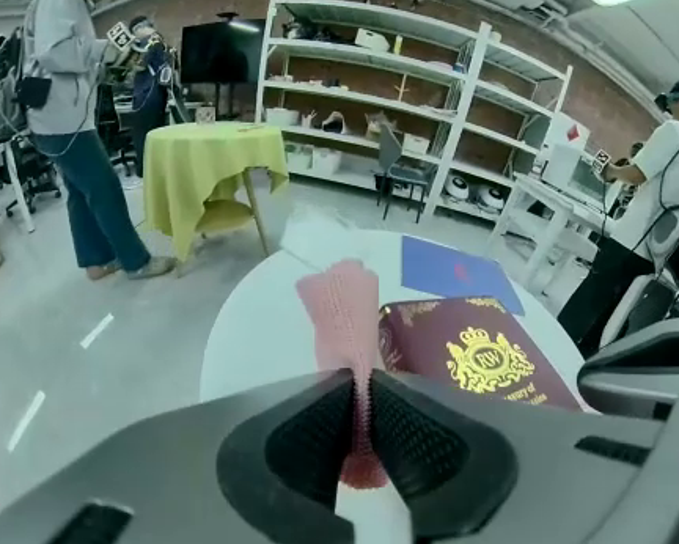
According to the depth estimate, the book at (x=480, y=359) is 18.8 centimetres from the camera.
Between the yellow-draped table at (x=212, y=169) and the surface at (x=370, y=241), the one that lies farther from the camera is the yellow-draped table at (x=212, y=169).
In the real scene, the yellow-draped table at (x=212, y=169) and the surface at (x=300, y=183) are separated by 183.3 centimetres, point to point.
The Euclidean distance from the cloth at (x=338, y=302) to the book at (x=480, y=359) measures 15.9 centimetres.
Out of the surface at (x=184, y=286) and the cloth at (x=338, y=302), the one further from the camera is the surface at (x=184, y=286).
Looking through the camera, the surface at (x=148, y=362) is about 84.5 centimetres away.
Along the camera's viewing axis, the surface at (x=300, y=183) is 250.6 centimetres out.
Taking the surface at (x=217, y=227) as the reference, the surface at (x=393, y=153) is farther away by 64.4 centimetres.
